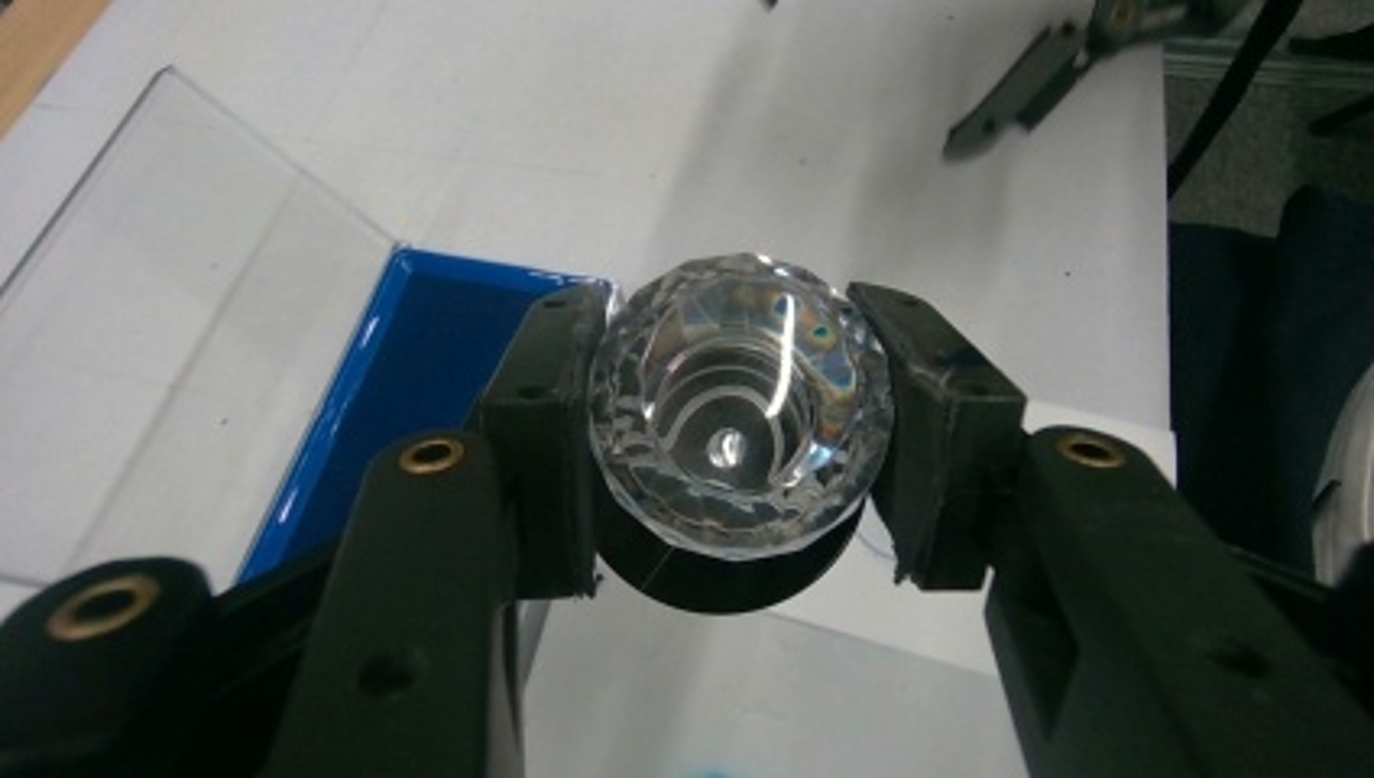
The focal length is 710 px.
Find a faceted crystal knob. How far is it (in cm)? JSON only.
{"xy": [740, 397], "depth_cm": 10.0}
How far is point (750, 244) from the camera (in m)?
0.26
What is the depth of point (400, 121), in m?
0.30
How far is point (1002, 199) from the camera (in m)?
0.26
